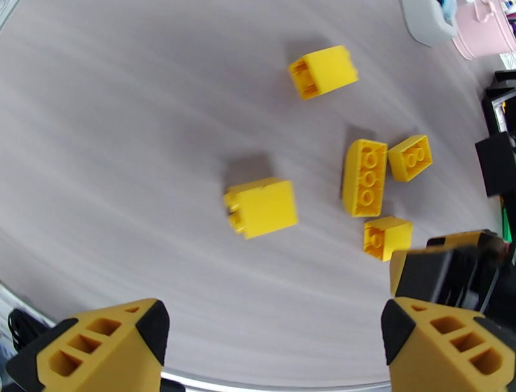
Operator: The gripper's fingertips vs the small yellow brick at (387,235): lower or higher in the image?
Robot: In the image, the gripper's fingertips appear lower than the small yellow brick at (387,235).
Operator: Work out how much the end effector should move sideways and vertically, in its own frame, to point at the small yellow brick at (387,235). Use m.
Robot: Go 0.108 m to the right and 0.054 m down.
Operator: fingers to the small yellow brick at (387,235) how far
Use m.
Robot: 0.171 m away.
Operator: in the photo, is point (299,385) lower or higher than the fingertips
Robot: Point (299,385) is lower in the photo.
